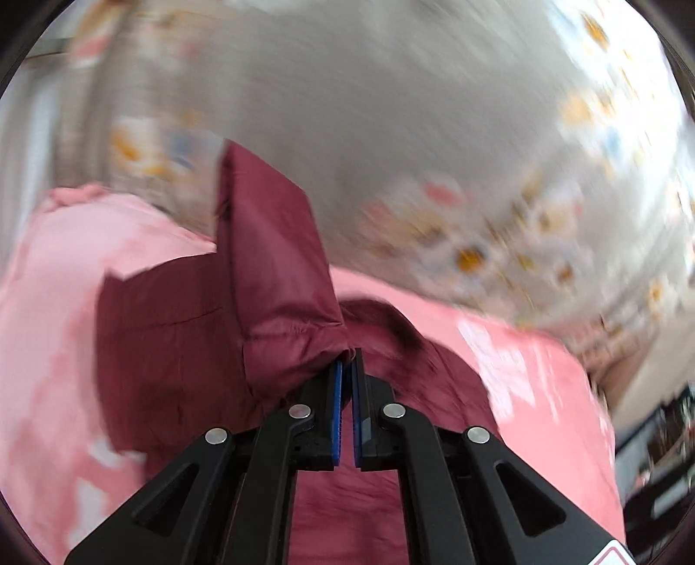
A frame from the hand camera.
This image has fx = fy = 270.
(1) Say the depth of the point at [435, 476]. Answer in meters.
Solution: Its depth is about 0.051 meters.
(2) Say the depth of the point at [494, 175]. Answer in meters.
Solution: Its depth is about 0.334 meters.
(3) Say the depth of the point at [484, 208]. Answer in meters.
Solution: Its depth is about 0.385 meters.
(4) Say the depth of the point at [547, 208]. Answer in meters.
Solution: Its depth is about 0.367 meters.
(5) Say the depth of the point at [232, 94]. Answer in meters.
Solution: Its depth is about 0.270 meters.
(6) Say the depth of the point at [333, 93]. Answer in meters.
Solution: Its depth is about 0.270 meters.
